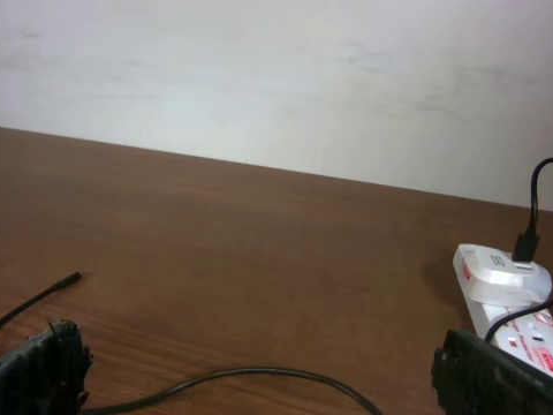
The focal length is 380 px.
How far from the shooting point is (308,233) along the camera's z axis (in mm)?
471

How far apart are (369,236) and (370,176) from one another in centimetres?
17.7

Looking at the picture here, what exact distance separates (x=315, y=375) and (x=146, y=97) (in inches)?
20.75

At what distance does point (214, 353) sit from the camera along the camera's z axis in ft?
0.97

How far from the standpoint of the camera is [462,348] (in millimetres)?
86

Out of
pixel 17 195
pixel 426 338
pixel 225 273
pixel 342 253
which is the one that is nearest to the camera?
pixel 426 338

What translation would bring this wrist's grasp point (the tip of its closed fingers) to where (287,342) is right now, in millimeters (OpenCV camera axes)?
(12, 79, 219)

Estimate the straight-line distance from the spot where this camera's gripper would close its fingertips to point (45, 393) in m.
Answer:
0.05

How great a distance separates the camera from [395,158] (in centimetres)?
60.6

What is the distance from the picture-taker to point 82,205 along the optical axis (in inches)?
18.90

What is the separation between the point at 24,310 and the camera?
31.7 centimetres

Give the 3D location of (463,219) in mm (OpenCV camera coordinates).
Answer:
(268, 17, 543)

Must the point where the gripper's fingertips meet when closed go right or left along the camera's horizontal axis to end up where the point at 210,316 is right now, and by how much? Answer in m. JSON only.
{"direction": "left", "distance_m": 0.056}

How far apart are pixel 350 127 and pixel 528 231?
315 millimetres

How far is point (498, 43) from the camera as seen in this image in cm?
51.2

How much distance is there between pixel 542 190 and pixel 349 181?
0.971 feet

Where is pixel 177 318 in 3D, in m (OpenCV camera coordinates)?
(-0.086, 0.097, 0.325)

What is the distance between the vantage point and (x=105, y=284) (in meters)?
0.35

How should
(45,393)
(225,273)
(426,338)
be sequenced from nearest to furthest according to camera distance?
(45,393)
(426,338)
(225,273)

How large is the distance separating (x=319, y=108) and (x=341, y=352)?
392 mm

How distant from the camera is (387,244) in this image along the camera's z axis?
1.527 ft

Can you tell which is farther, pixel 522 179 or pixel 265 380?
pixel 522 179

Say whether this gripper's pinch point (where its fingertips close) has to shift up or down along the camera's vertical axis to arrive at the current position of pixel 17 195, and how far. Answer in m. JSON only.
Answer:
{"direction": "up", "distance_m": 0.051}

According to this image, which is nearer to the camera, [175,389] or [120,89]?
[175,389]

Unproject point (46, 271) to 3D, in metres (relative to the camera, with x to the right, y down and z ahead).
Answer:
(-0.228, 0.063, 0.362)

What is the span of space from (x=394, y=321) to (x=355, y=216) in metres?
0.20

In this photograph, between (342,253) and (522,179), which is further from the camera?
(522,179)
